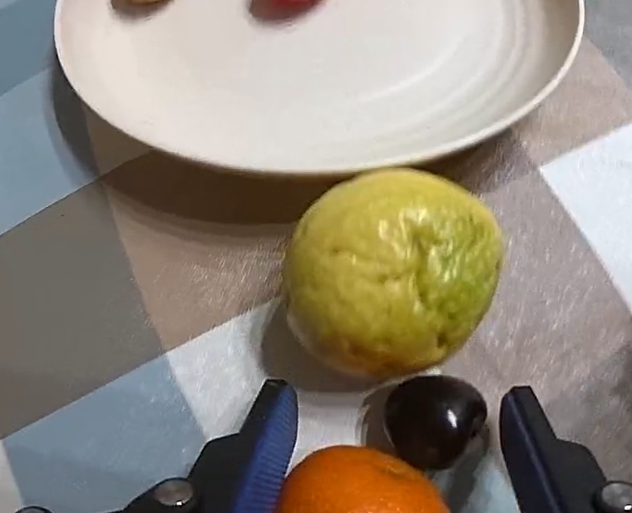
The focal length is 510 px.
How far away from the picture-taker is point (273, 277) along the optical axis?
0.17m

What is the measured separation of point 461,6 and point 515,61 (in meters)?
0.04

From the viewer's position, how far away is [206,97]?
19.6 centimetres

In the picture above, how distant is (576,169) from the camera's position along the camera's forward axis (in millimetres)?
186

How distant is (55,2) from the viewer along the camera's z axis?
0.749ft

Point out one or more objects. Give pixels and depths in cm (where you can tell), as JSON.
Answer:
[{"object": "guava", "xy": [393, 270], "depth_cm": 11.7}, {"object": "plate", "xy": [495, 108]}]

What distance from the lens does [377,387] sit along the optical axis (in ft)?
0.52

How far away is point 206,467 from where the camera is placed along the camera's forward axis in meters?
0.09

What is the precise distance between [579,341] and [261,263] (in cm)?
11.5

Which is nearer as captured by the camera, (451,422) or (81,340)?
(451,422)

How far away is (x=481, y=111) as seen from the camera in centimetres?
18.1

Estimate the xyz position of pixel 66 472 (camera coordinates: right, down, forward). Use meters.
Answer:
(-0.089, 0.072, 0.151)

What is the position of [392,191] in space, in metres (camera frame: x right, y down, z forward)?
(0.018, -0.016, 0.124)

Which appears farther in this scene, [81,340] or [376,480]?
[81,340]

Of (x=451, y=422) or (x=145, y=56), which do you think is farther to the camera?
(x=145, y=56)

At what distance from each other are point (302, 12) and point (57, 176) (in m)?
0.13

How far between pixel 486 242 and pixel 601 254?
8.3cm

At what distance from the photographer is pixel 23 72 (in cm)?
21.1
